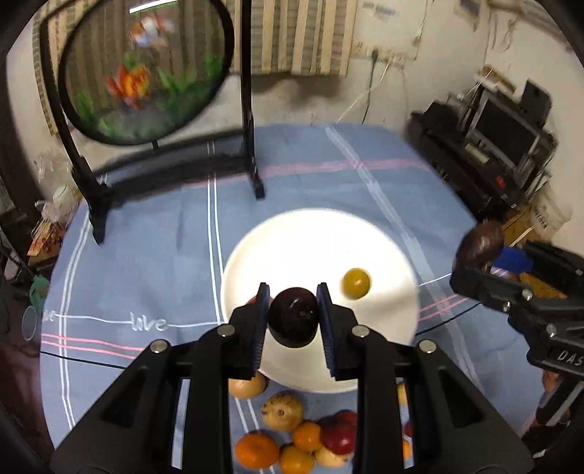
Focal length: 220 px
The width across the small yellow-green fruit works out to 4.0 cm.
